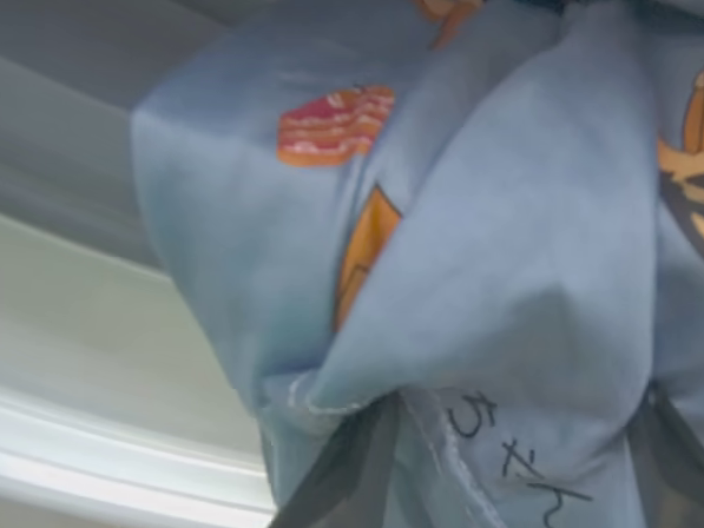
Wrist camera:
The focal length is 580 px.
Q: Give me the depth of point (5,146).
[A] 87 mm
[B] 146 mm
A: [A] 87 mm
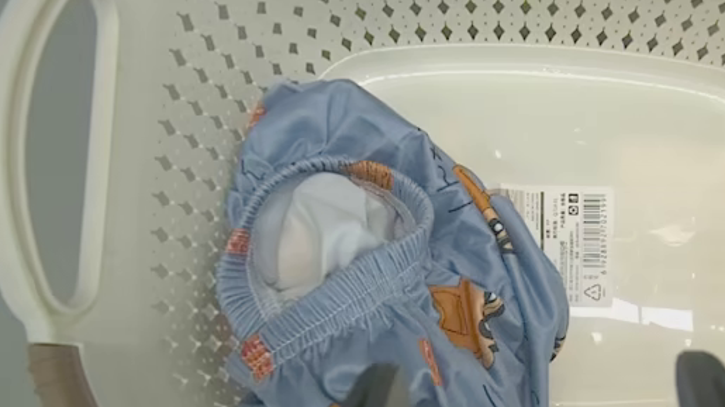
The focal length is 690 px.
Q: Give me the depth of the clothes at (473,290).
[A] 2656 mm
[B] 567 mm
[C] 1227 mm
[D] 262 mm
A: [D] 262 mm
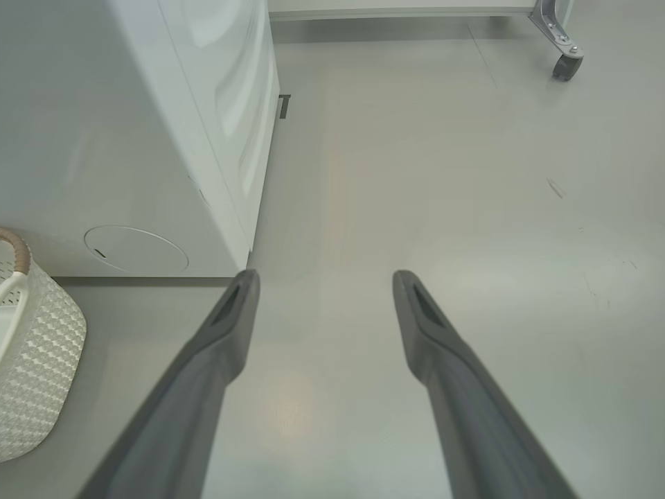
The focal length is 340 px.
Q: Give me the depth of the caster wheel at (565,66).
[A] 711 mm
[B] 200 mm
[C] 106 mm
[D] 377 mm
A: [A] 711 mm
